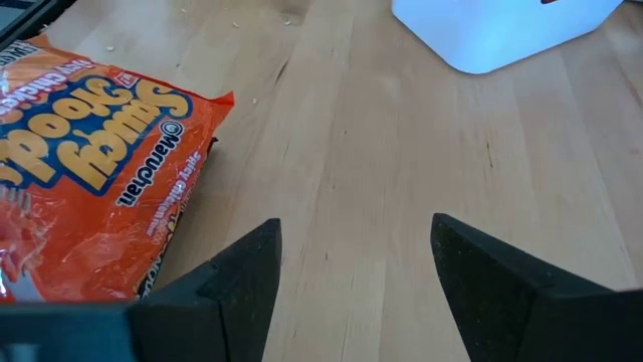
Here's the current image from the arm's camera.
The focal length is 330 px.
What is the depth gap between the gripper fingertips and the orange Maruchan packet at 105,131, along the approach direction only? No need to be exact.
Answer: Roughly 2 in.
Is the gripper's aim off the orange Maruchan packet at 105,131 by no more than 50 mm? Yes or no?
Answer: no
